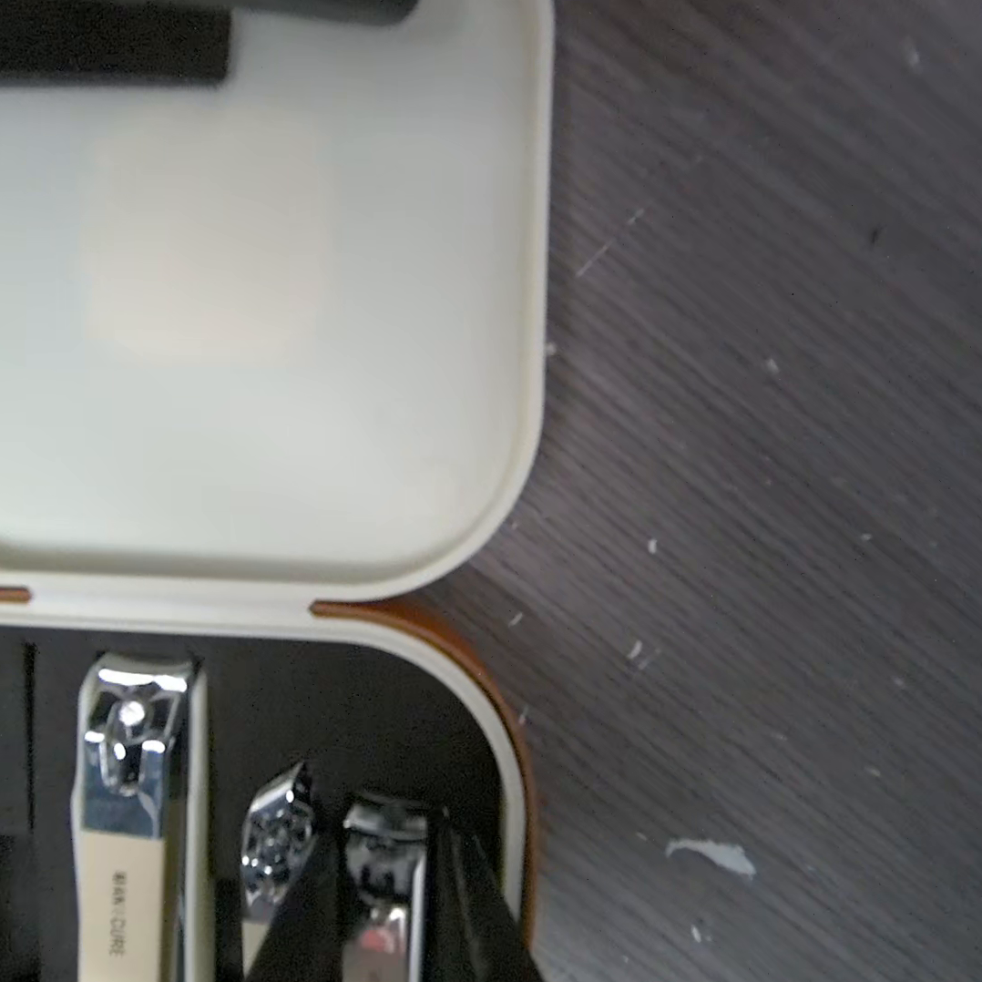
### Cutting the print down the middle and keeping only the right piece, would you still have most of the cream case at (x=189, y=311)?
no

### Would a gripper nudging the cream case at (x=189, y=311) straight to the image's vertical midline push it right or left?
right

